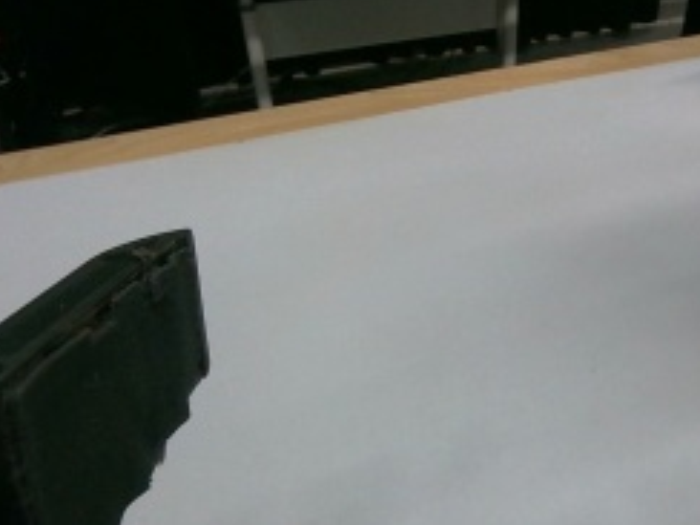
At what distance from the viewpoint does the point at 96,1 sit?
168.3 cm

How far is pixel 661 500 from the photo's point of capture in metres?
0.185

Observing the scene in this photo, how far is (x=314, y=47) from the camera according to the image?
1.763m

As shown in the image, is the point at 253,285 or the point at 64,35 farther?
the point at 64,35

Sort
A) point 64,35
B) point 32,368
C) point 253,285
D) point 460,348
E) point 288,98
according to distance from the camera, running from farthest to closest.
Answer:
point 288,98
point 64,35
point 253,285
point 460,348
point 32,368

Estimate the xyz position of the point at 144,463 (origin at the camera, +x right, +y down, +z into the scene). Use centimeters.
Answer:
(-2.4, 2.4, 8.0)

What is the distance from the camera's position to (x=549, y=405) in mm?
220

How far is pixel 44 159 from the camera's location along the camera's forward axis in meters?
0.470

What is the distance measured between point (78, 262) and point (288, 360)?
13.4 cm

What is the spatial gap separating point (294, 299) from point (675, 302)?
0.168 metres

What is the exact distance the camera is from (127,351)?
77mm

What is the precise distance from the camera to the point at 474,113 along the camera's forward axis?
432 mm

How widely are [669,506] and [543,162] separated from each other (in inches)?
9.08

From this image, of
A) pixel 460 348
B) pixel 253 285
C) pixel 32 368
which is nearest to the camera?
pixel 32 368

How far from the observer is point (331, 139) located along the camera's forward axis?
41.6cm

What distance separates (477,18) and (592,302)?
1.782 m

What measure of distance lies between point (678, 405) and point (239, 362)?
0.168 meters

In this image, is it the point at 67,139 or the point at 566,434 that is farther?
the point at 67,139

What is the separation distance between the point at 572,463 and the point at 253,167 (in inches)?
10.38

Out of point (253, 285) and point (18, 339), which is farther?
point (253, 285)

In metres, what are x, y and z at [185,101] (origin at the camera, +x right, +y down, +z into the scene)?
(-0.432, -0.431, 1.736)

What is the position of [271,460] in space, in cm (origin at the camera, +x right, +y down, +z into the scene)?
(-2.5, 6.6, 21.9)

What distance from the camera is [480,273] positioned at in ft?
0.936
